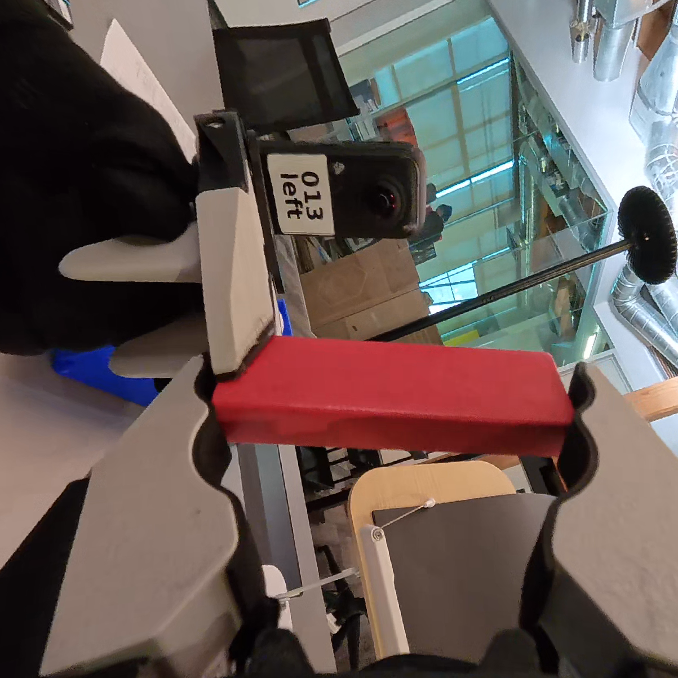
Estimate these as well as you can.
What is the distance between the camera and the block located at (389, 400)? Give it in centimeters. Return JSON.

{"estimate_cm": 11.2}

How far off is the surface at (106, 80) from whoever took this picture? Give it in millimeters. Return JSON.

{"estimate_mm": 198}

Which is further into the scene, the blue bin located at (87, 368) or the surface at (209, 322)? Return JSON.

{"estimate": "blue bin located at (87, 368)"}

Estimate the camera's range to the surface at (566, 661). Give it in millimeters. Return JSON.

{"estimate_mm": 61}

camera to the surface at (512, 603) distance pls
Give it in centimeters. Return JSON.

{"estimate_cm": 44.3}

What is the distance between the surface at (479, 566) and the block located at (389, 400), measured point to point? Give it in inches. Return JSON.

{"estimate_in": 17.4}

